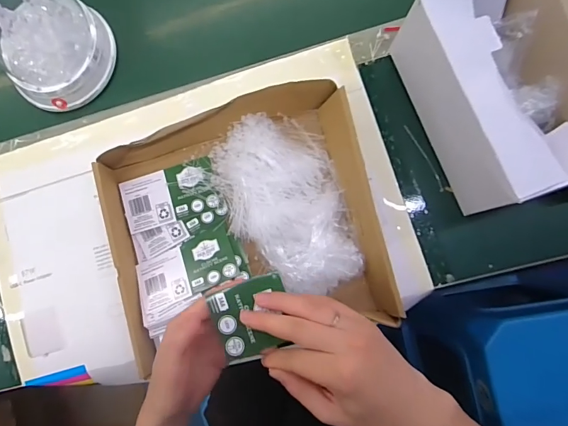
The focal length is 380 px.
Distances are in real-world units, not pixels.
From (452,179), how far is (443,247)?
8.2 centimetres

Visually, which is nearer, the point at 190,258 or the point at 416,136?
the point at 190,258

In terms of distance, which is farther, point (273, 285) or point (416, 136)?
point (416, 136)

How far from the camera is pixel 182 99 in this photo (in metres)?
0.508

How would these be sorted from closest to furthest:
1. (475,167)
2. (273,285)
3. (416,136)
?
1. (273,285)
2. (475,167)
3. (416,136)

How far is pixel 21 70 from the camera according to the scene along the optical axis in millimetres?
478

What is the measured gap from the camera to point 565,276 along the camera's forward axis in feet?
3.958

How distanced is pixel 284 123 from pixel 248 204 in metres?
0.118

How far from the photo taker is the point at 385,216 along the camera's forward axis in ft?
1.613

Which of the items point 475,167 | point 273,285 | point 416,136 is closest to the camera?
point 273,285

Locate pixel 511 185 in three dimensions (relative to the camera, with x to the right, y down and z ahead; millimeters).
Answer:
(213, -24, 403)

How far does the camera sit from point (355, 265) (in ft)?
1.481

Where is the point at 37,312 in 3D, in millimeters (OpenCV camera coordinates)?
(-334, 134, 467)

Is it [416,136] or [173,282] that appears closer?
[173,282]

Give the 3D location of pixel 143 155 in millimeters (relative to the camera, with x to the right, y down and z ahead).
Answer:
(-187, -75, 490)

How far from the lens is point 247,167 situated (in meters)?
0.463

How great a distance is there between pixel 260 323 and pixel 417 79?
34.5 cm

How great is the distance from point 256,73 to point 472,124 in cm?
26.5

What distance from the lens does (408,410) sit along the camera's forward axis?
0.304 m

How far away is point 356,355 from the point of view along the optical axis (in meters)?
0.295

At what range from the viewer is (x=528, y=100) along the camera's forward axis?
0.452 m

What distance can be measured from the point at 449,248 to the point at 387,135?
0.159m

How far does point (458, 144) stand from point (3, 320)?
2.014 feet
